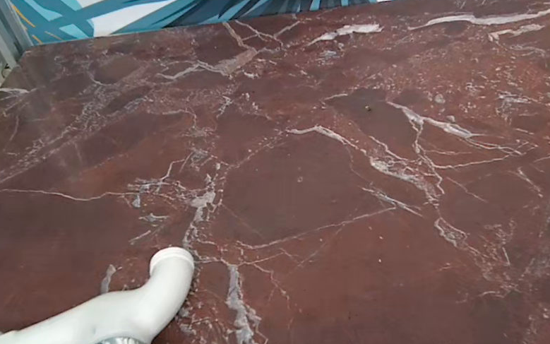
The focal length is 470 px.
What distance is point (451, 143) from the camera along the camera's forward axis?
0.882ft

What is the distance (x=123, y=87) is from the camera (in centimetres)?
36.0

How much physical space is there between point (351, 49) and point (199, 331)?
22.4 cm

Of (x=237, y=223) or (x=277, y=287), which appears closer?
(x=277, y=287)

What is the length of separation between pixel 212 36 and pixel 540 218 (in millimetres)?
274

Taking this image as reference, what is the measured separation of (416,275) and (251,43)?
22.7 cm

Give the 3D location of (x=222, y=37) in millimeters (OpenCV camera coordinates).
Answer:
(-42, -101, 389)

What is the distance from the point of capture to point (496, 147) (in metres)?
0.261

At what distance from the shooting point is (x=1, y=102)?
0.372 meters

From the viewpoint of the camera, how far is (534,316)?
7.59 inches

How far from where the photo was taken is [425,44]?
340mm

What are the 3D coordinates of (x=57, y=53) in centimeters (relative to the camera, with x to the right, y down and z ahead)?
(-18.7, -9.4, 41.4)

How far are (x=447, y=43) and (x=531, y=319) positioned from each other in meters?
0.201

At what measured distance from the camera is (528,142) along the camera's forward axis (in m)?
0.261

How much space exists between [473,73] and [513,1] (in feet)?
0.311

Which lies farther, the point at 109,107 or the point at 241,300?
the point at 109,107

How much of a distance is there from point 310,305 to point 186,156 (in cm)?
12.7

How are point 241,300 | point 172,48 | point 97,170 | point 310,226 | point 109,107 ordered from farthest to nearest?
point 172,48 → point 109,107 → point 97,170 → point 310,226 → point 241,300

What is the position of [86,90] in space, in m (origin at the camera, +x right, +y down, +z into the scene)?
(-0.143, -0.057, 0.364)

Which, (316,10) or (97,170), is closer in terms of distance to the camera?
(97,170)

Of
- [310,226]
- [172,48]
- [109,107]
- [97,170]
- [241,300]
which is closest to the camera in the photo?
[241,300]

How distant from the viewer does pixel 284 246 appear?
0.236 meters

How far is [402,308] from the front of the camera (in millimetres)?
204
